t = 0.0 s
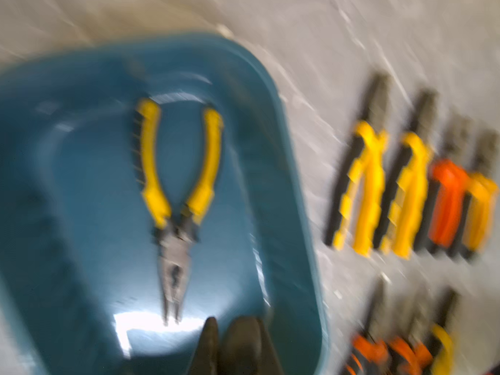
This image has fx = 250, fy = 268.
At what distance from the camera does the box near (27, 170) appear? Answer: 0.14 m
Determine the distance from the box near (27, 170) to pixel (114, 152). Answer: 0.05 m
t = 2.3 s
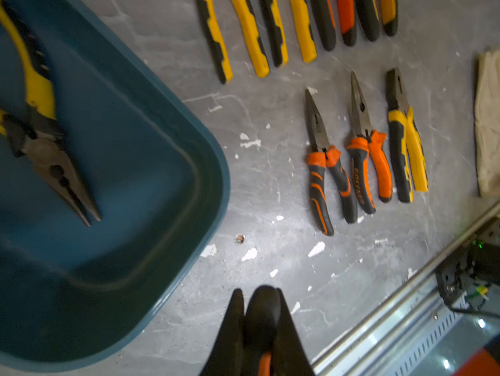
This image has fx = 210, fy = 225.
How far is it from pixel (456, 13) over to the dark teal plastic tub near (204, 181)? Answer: 0.49 m
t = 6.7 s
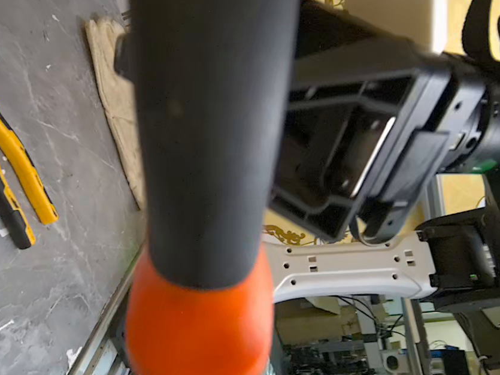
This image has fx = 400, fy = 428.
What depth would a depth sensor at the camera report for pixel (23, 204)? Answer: 0.33 m
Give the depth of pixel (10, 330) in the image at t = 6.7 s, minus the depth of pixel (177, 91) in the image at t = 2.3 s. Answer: 0.10 m
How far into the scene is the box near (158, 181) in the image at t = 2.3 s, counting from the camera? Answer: 0.19 m
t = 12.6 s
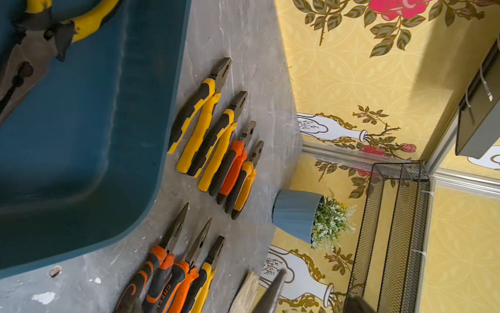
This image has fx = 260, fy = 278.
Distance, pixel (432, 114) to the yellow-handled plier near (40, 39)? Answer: 0.77 m
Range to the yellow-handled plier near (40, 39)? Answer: 0.17 m
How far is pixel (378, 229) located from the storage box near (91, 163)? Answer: 0.80 m
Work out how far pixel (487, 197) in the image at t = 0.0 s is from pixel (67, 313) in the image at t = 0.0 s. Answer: 0.48 m
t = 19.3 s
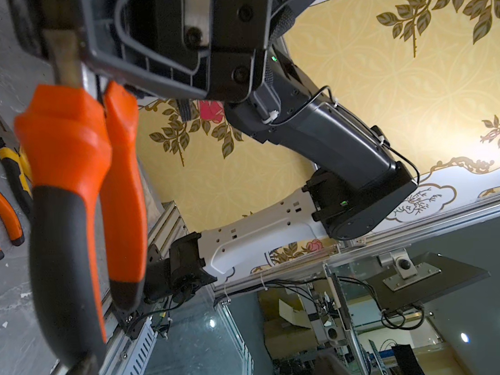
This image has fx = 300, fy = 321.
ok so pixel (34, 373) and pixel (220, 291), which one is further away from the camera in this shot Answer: pixel (220, 291)
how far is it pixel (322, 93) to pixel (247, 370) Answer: 0.88 m
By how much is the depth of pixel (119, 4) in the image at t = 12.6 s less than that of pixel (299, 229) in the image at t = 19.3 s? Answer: 0.23 m
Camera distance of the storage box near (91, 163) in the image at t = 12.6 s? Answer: 0.23 m
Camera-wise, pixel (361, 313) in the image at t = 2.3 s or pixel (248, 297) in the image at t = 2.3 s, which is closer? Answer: pixel (248, 297) in the image at t = 2.3 s
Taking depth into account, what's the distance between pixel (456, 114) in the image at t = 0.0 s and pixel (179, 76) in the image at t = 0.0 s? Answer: 0.35 m
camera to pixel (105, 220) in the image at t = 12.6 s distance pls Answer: 0.21 m
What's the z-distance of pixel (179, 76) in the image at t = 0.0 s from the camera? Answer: 0.17 m
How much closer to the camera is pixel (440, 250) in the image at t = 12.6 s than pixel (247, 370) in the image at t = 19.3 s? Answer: 0.18 m
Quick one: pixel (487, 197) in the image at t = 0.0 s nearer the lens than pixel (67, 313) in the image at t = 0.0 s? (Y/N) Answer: N
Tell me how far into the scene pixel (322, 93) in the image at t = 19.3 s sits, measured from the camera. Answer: 0.30 m
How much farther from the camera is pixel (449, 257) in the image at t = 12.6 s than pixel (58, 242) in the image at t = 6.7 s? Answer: 0.37 m
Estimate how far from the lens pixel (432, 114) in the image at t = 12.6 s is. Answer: 0.67 m
